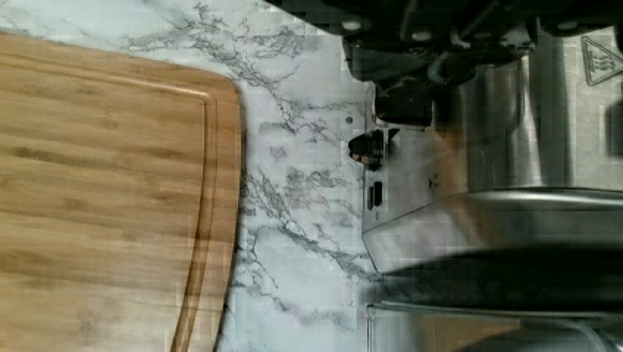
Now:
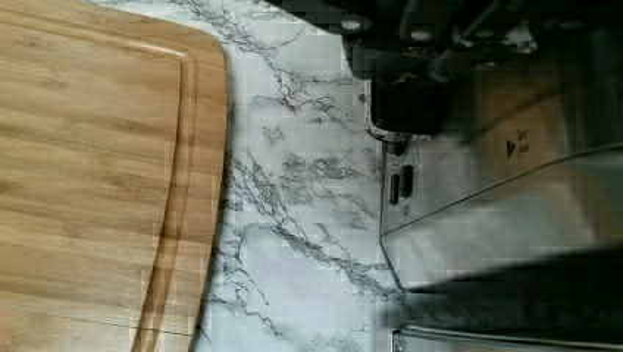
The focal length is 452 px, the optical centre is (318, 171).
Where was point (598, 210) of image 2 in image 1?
[481, 226]
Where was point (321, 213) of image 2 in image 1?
[316, 215]
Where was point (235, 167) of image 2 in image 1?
[249, 181]
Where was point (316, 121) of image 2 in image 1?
[312, 140]
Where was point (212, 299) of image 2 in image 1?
[235, 284]
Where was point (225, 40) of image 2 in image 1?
[237, 77]
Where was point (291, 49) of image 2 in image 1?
[290, 81]
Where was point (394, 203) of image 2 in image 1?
[370, 209]
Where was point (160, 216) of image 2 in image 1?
[195, 223]
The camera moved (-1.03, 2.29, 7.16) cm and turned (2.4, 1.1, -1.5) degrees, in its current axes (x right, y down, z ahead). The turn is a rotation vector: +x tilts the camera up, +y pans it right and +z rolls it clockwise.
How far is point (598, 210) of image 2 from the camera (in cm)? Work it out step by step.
In image 1: (481, 226)
Lens distortion: small
Without the rotation = (481, 226) rotated by (-2.4, -1.1, 1.5) degrees = (470, 249)
Disparity in x = 470 - 598 = -128 px
Pixels from centre = 470 - 318 = 152 px
Depth = (focal length * move right - pixels from centre * move ahead) / disparity = (452 * (-1.03) - 152 * 7.16) / (-128) = (-465.56 - 1088.32) / (-128) = -1553.88 / (-128) = 12.1 cm
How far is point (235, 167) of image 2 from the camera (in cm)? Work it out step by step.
In image 1: (249, 181)
Lens distortion: small
Without the rotation = (249, 181) rotated by (-2.4, -1.1, 1.5) degrees = (239, 198)
Disparity in y = 198 - 167 = 31 px
Pixels from centre = 198 - 171 = 27 px
Depth = (focal length * move down - pixels from centre * move ahead) / disparity = (452 * 2.29 - 27 * 7.16) / 31 = (1035.08 - 193.32) / 31 = 841.76 / 31 = 27.2 cm
